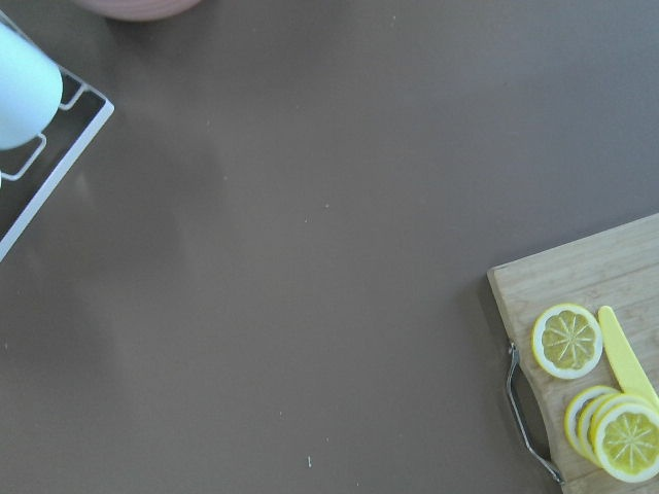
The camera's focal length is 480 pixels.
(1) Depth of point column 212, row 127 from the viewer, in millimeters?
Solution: 419mm
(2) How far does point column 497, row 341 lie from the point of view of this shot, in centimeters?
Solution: 40.2cm
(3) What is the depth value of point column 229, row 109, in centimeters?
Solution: 42.2cm
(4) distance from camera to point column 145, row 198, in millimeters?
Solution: 409mm
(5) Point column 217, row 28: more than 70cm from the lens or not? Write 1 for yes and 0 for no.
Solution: 0
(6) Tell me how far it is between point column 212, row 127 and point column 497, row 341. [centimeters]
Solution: 30.6cm
